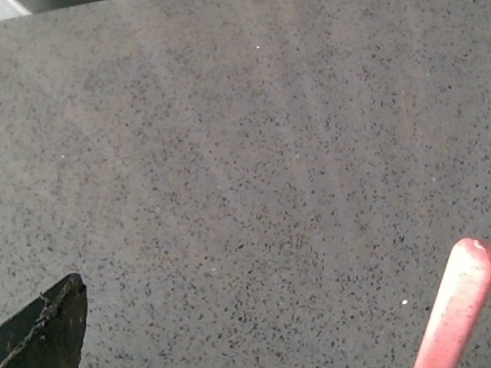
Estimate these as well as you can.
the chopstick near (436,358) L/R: right
